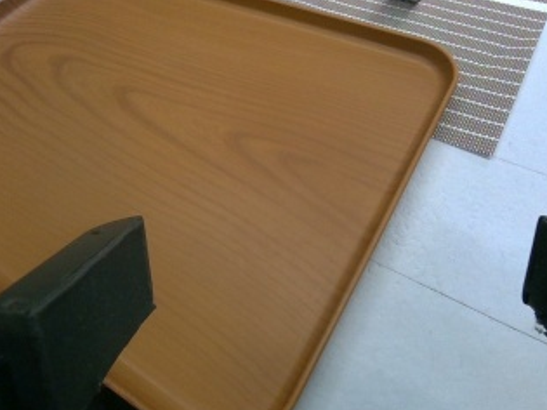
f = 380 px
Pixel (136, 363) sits 17.8 centimeters from the camera.
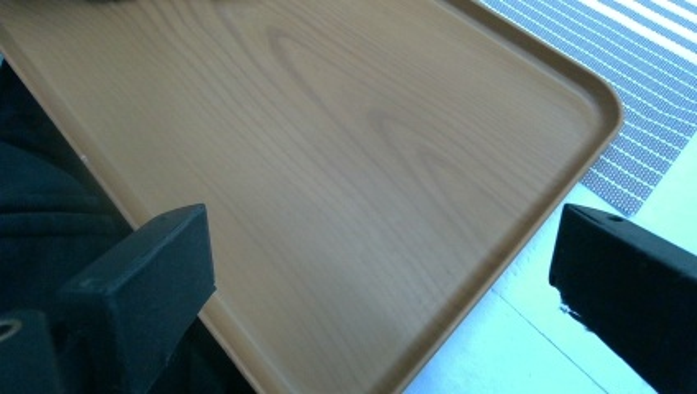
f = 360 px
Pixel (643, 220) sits 19.9 centimeters from the camera.
